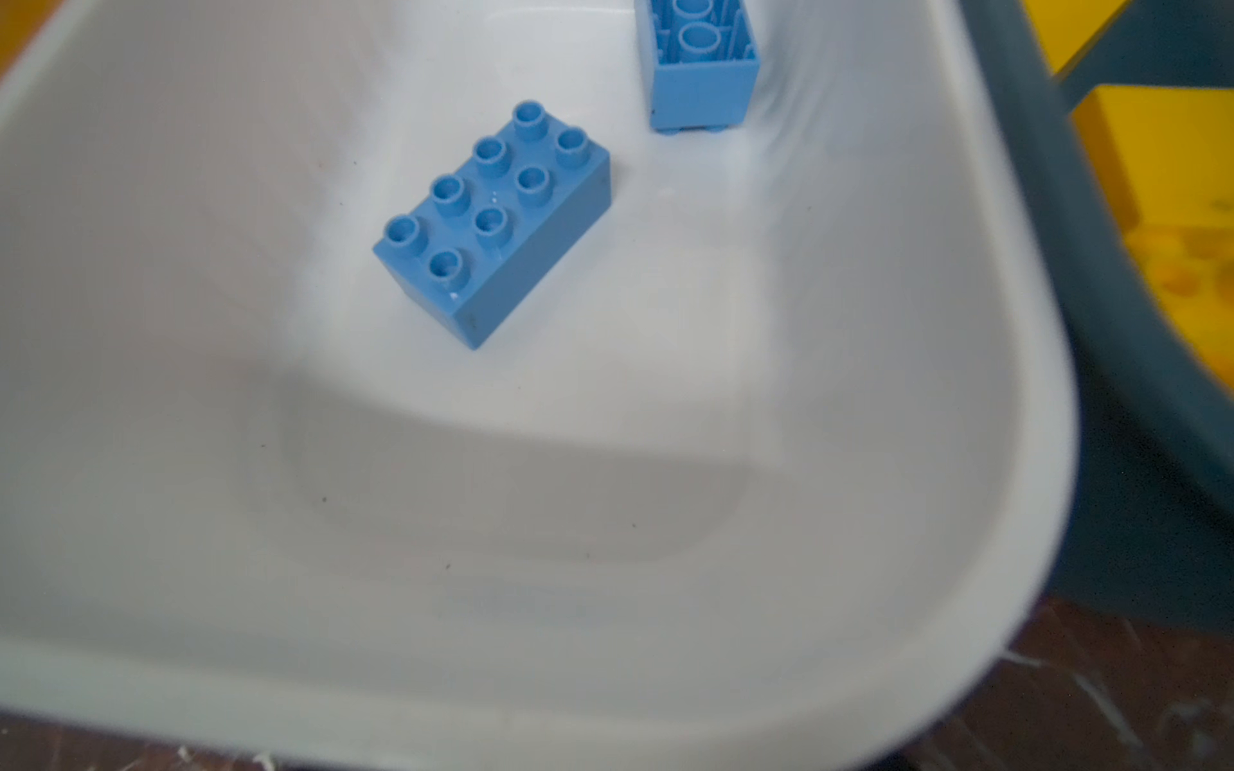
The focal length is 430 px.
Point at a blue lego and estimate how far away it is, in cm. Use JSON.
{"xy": [503, 215], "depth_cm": 11.4}
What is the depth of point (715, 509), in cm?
10.4
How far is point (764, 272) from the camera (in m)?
0.12
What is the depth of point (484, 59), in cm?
16.9
